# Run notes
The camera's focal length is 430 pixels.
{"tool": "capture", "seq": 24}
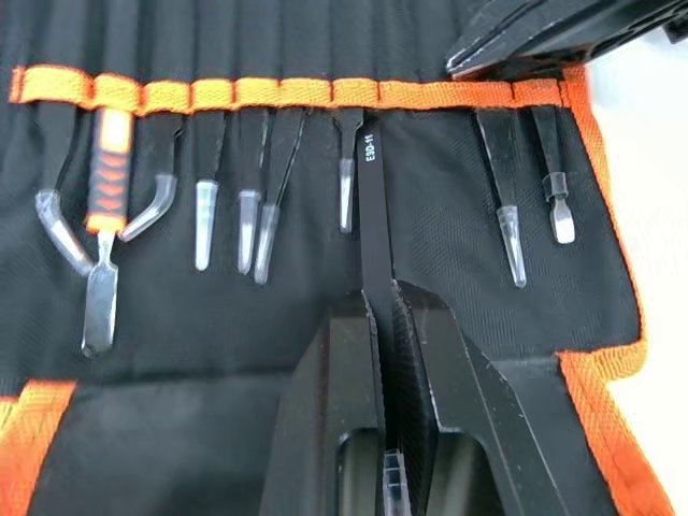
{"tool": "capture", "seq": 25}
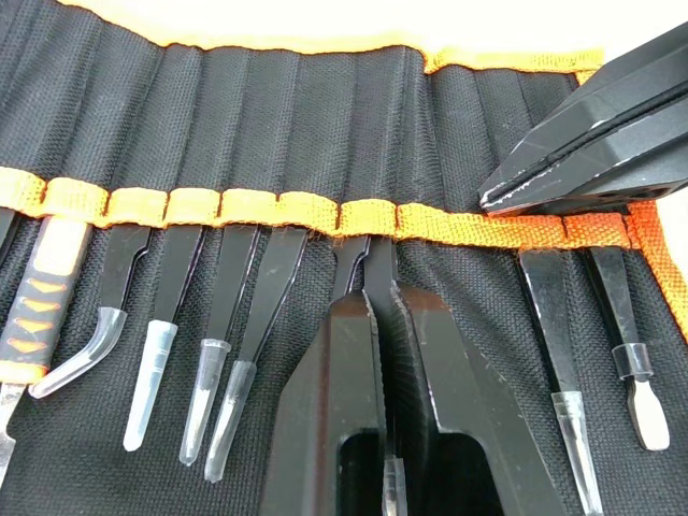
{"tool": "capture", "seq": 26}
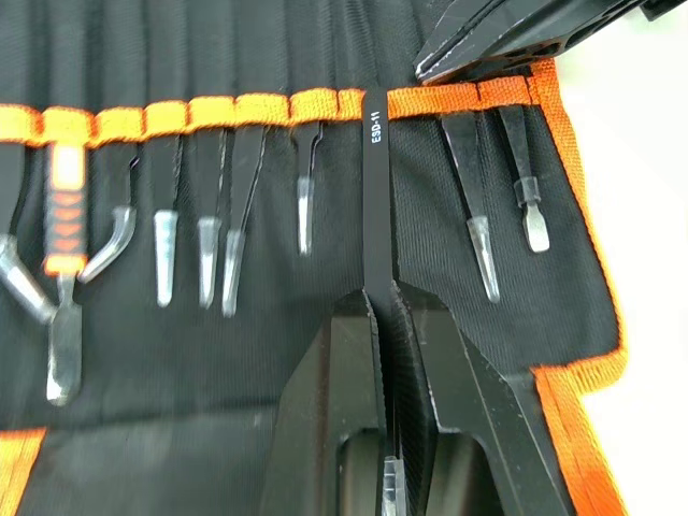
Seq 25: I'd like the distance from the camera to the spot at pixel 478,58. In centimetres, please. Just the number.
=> 14.0
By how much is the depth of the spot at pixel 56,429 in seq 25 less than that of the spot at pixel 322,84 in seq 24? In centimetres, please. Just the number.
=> 5.3
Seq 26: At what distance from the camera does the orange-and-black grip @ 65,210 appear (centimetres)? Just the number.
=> 12.4
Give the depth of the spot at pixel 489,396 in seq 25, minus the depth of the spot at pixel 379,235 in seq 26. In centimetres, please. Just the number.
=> -4.3
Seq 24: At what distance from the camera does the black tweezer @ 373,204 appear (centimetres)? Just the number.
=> 12.7
